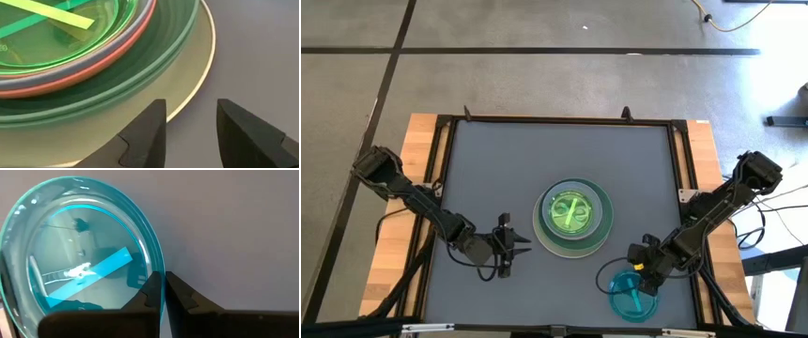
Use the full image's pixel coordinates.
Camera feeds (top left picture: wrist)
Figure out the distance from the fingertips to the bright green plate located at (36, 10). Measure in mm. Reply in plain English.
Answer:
From the end effector fingertips to the bright green plate located at (36, 10) it is 187 millimeters.
